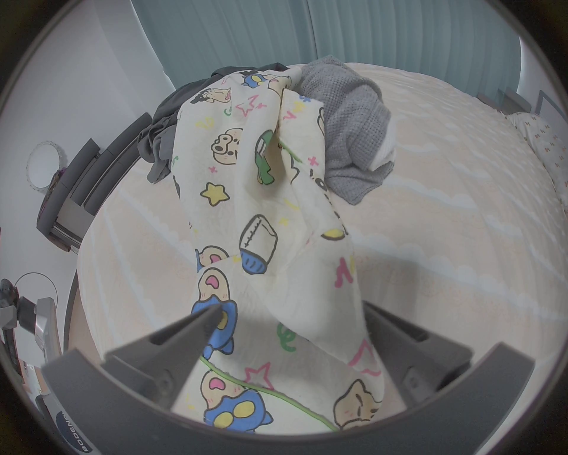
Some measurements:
Operator: Guess how far the spot at [211, 219] is from the lens. Round it. Don't use digits.
Robot: Eleven centimetres
Operator: What distance is the spot at [279, 88] from the camera at? Round it. Don't use digits.
Robot: Ten centimetres
Operator: is the camera less than 7 centimetres away from the spot at [425, 239]
Robot: No
Operator: In this picture, how far from the camera is the spot at [208, 188]? Round it. Don't use digits.
Robot: Twelve centimetres
